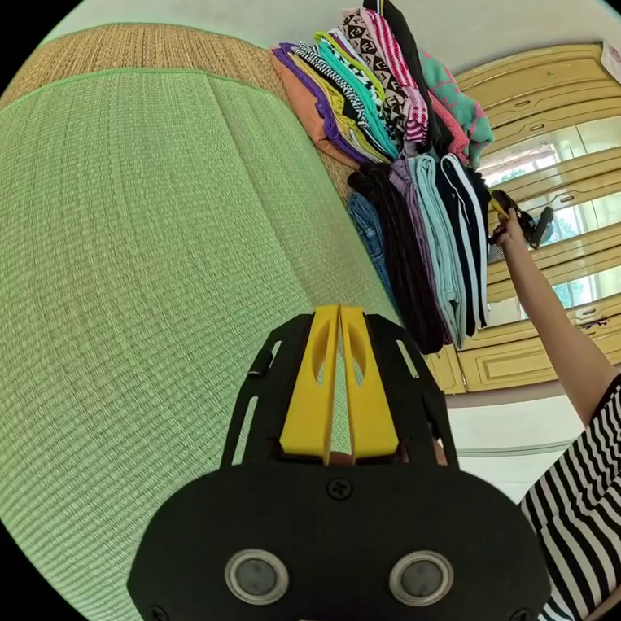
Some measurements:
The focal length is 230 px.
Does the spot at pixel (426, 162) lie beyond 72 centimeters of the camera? no
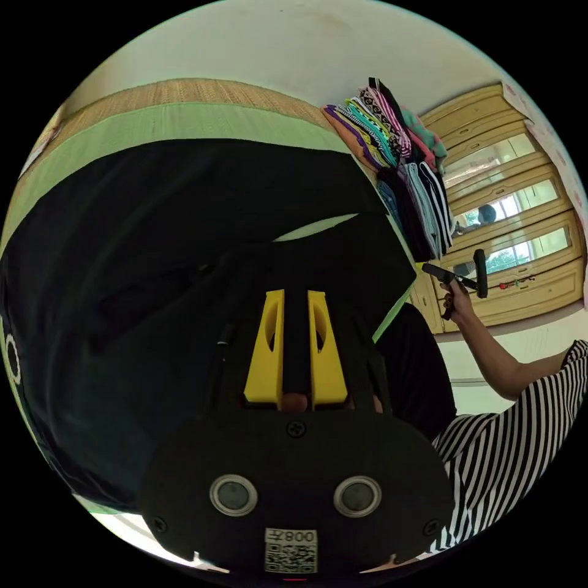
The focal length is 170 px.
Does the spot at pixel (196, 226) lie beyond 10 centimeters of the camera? yes
